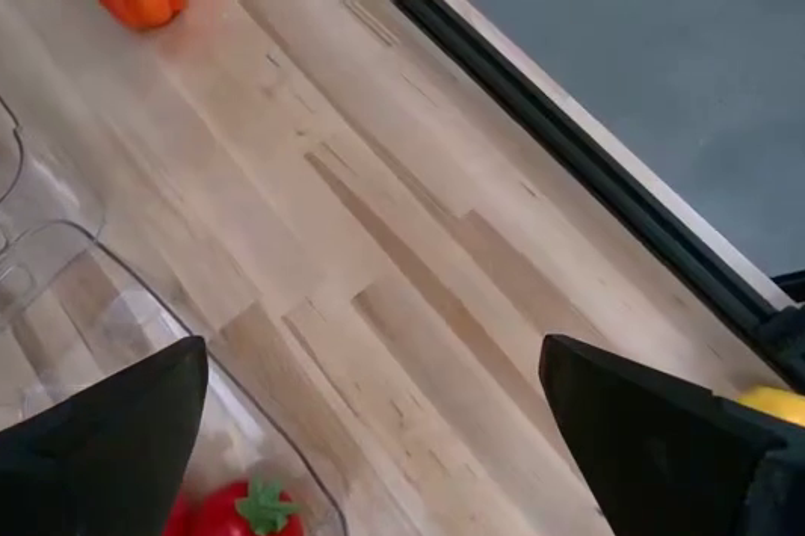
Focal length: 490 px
Q: In a horizontally flipped copy of this photo, which side of the black frame rail at [775, 331] would the tomato at [248, 512] be on: right or left?
A: Right.
Q: Measuring each object's horizontal distance from the right edge of the image, which is closer, the black frame rail at [775, 331] or the tomato at [248, 512]?
A: The black frame rail.
Q: If you cropped rows off the top of the photo one at a time, which of the black frame rail at [775, 331] or the tomato at [248, 512] would disappear first?
A: The black frame rail.
